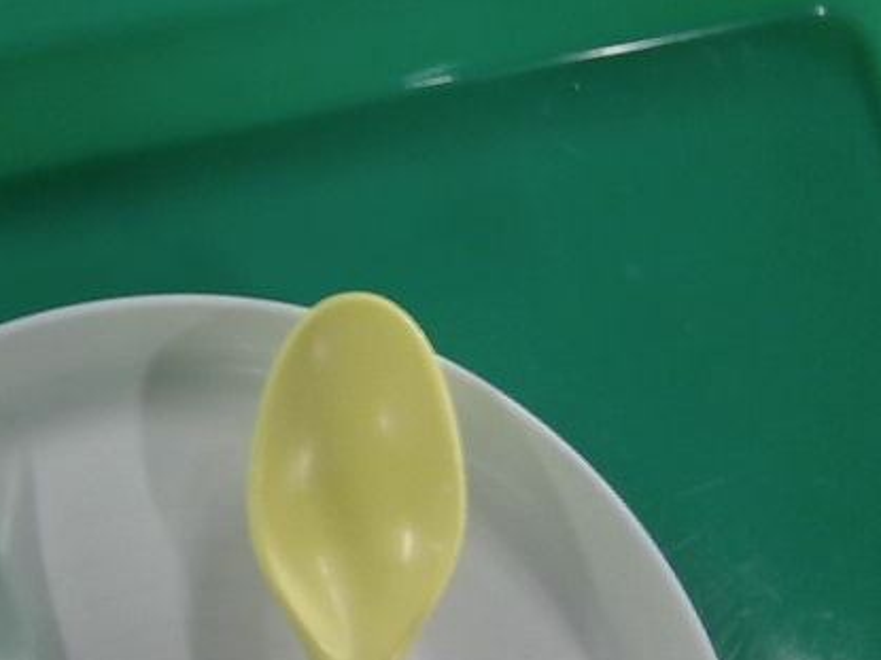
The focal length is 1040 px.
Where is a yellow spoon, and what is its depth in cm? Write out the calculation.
Position in the image: (355, 472)
Opposite edges: (264, 568), (451, 568)
Size in the image = 451 - 264 = 187 px
Actual size: about 3.1 cm
Depth = focal length * actual size / size in the image = 1040 * 3.1 / 187 = 17.2 cm
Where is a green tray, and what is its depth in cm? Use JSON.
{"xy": [618, 111], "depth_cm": 20.7}
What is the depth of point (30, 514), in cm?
18.6
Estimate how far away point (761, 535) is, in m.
0.198
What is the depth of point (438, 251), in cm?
20.2
